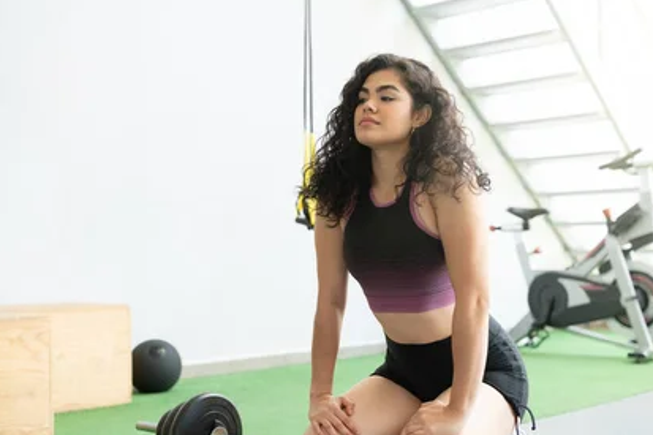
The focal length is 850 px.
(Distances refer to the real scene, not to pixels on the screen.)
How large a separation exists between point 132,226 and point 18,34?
93 centimetres

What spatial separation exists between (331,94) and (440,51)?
1.08 meters

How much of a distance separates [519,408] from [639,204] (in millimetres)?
2948

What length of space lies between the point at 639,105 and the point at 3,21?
4.35m

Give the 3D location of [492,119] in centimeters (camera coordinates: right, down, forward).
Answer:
(112, -66, 582)

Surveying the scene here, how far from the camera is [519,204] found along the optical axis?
611 centimetres

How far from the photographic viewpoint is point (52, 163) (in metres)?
3.50

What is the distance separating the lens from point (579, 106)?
5.38 meters

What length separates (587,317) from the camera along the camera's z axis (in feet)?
16.0

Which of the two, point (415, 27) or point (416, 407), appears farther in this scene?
point (415, 27)

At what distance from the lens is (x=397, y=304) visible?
1969 millimetres

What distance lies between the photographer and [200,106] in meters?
4.11

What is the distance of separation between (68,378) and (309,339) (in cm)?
173

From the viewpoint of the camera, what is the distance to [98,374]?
3.21m

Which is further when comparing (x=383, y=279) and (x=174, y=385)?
(x=174, y=385)

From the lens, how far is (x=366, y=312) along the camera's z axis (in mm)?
5031

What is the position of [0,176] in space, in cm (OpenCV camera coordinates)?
(-127, -16, 333)

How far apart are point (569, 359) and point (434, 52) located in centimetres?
214

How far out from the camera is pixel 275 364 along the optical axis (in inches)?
172

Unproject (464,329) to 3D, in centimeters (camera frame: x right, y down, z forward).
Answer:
(29, 24, 179)

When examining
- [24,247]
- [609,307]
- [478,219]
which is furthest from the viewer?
[609,307]

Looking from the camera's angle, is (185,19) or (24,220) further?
(185,19)

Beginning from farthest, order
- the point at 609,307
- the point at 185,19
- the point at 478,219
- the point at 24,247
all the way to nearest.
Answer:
the point at 609,307 → the point at 185,19 → the point at 24,247 → the point at 478,219
